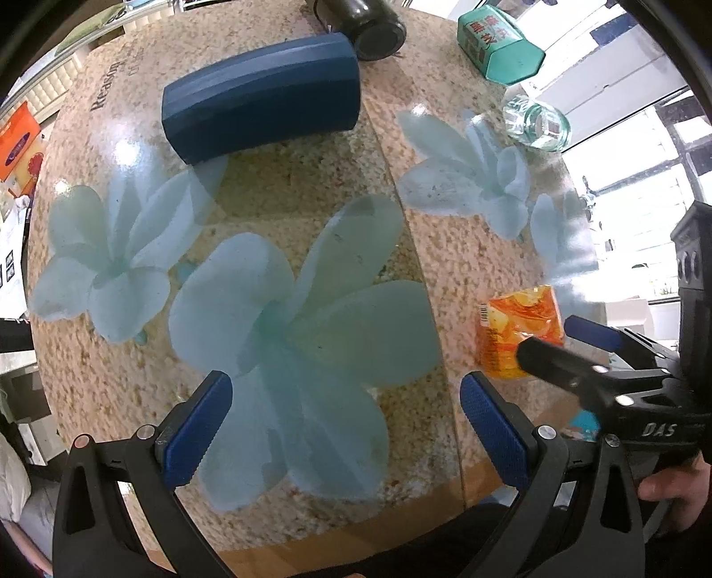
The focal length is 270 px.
### Estimate how far from the lens the table at pixel (311, 187) is. Measure in cm. Just the number.
17.0

### Distance of the spot at pixel (302, 104) from the lens in cm? Just the number.
12.2

### Compute the depth of the spot at pixel (382, 443) in camera coordinates. Measure in cm. Just the number.
16.9

### Could you work out the distance between the spot at pixel (240, 388) and the table at pixel (311, 187) in cm? Just the number.
13.5

### Please compute the straight-line distance between the spot at pixel (578, 303) and the spot at pixel (531, 160). Measure in cm. Just the number.
18.0

